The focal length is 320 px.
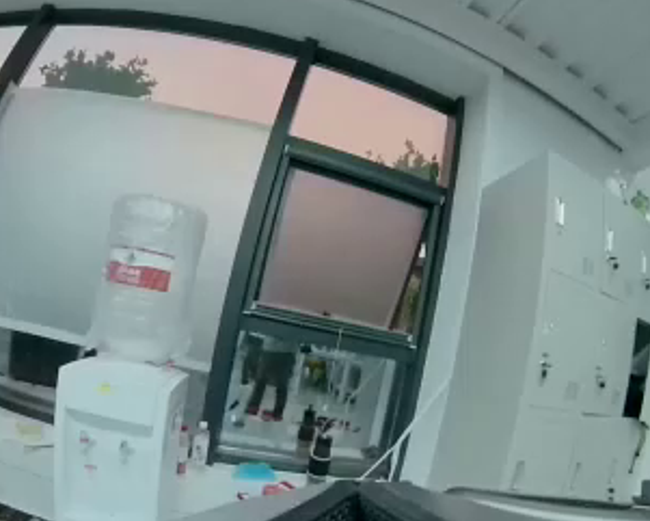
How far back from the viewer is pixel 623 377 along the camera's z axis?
96.6cm

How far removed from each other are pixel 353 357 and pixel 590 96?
2330 millimetres

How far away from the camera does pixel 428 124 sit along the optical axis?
1.89m

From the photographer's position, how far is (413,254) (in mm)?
1731

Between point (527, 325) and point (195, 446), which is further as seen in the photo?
point (195, 446)

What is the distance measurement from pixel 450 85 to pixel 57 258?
2.31 meters

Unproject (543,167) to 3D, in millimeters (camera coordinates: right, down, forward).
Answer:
(795, -372, 1072)

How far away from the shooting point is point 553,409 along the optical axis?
0.86 meters

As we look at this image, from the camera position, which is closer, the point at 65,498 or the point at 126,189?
the point at 65,498

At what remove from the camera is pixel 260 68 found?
5.729ft

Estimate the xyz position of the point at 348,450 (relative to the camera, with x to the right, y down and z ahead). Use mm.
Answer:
(117, 999, 1526)

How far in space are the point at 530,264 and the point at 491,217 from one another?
0.38m

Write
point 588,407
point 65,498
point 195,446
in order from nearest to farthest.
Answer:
point 65,498
point 588,407
point 195,446

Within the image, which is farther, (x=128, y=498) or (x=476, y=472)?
(x=476, y=472)

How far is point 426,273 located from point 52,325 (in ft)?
6.15

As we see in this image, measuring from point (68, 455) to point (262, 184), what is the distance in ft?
4.18

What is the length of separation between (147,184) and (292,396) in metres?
1.25

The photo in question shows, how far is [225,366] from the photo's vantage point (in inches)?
52.42

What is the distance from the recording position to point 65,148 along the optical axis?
57.42 inches

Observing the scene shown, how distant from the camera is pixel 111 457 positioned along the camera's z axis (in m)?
0.69

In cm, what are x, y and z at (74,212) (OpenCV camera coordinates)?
(-121.6, -27.1, 141.3)

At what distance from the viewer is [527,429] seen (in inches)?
32.78

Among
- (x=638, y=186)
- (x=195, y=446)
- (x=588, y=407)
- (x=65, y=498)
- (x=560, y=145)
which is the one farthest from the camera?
(x=560, y=145)
